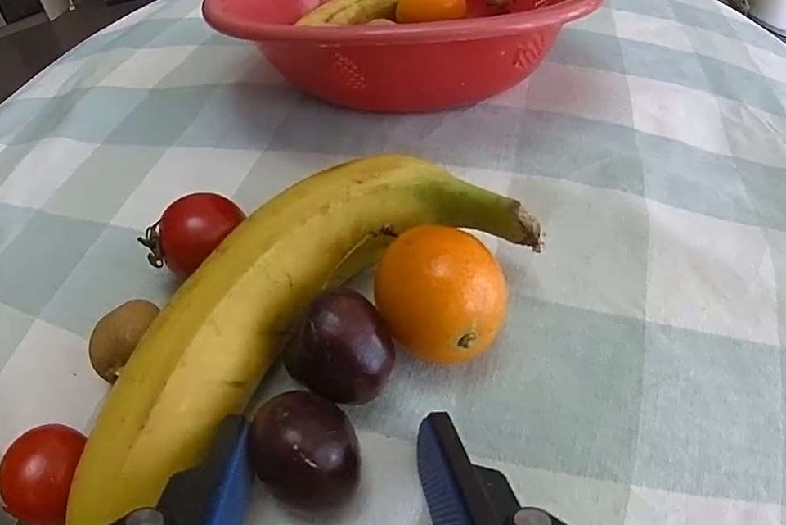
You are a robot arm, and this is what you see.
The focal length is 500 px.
[request] If the robot picked up the green-and-white checked cloth @ <737, 354>, which horizontal direction would it need to carry it to reach the red basket @ <460, 61>?
[reply] left
[request] In this wrist-camera shot, is the red basket @ <460, 61> to the right or the left of the banana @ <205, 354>?
[reply] right
[request] The small orange @ <442, 287> is where the banana has to end up. Which way does it move, left or right?
[reply] right
[request] Direction in the image for moving the red basket @ <460, 61> to the banana? Answer up or down.
[reply] down
